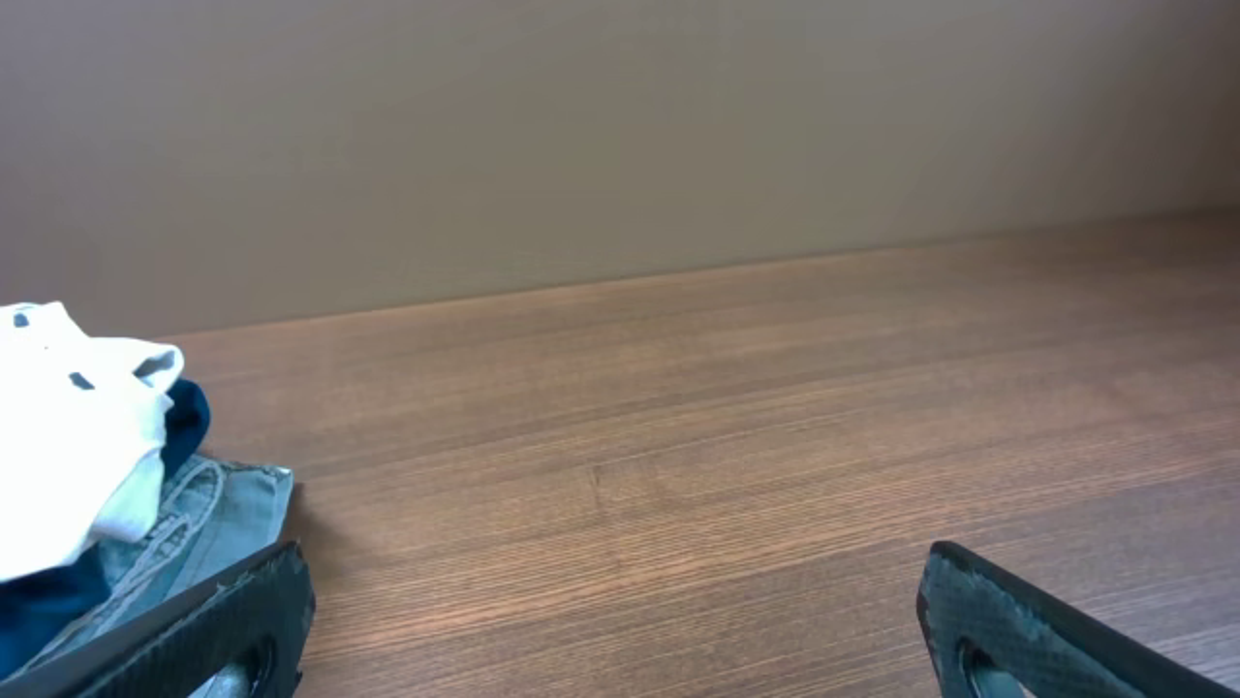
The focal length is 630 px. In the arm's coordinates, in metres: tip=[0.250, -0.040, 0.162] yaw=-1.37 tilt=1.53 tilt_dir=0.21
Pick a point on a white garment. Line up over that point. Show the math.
White garment: at (84, 386)
Going straight down, the gripper lands: below the picture
Gap right in the picture ≈ -0.214 m
Gap up in the picture ≈ 0.141 m
Picture right, in the arm's axes = (cos(yaw), sin(yaw)) = (cos(-1.37), sin(-1.37)) = (0.199, -0.980)
Picture up, in the arm's axes = (-sin(yaw), cos(yaw)) = (0.980, 0.199)
Move = gap right · picture right + gap up · picture up = -0.214 · (0.199, -0.980) + 0.141 · (0.980, 0.199) = (0.096, 0.238) m
Target = tip + move = (0.250, -0.040) + (0.096, 0.238) = (0.346, 0.198) m
Distance to move = √(0.096² + 0.238²) = 0.257 m
Already lined up (within 0.02 m)? 0.257 ≥ 0.02, so no
